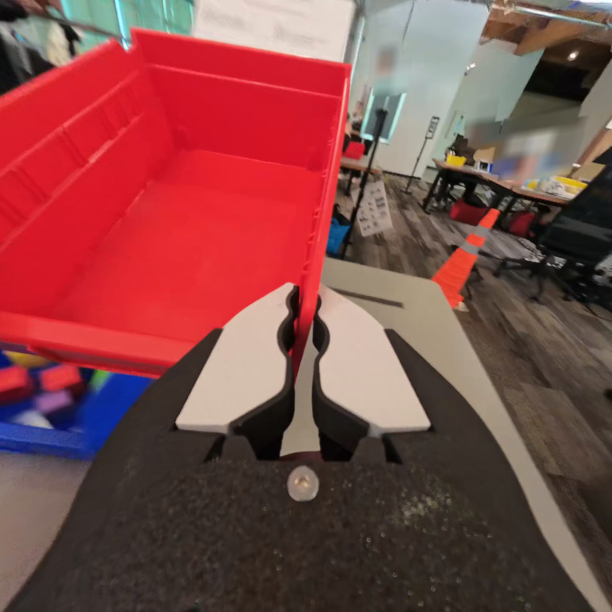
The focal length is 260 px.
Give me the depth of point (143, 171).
approximately 26.8 cm

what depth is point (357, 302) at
approximately 60.6 cm

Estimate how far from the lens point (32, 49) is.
approximately 115.5 cm

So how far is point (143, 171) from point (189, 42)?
approximately 12.4 cm

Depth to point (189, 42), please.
approximately 23.6 cm

